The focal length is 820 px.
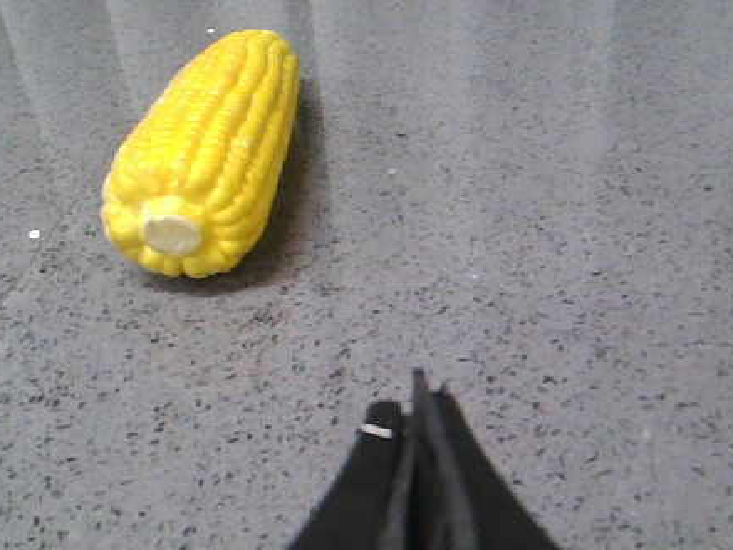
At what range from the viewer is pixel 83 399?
0.740ft

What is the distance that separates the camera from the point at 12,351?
0.246 meters

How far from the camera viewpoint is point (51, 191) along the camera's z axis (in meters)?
0.328

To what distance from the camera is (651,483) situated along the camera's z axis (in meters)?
0.188

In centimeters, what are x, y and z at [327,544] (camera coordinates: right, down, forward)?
(-0.4, 2.5, 7.9)

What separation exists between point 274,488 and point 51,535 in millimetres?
49

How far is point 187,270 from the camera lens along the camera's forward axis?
0.840 feet

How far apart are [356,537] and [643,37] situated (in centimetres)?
41.5

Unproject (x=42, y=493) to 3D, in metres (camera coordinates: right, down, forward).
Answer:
(-0.075, 0.051, 0.200)

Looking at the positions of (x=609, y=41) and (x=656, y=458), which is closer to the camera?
(x=656, y=458)

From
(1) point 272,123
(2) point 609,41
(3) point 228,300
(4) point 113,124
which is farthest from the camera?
(2) point 609,41

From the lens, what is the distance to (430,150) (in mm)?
338

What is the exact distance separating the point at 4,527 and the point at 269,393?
67 mm

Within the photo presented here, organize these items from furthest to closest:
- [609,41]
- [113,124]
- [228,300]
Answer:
[609,41] → [113,124] → [228,300]

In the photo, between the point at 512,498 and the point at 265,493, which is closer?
the point at 512,498

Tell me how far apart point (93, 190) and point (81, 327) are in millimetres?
92

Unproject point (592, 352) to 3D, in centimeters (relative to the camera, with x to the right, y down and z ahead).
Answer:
(6.2, 2.1, 22.6)

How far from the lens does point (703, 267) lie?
0.840 ft

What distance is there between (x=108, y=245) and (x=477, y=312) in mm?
133

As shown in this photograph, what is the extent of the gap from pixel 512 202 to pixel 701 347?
95mm

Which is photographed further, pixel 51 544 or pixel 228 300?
pixel 228 300

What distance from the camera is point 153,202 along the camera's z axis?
0.244 meters

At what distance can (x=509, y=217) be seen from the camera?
11.38 inches
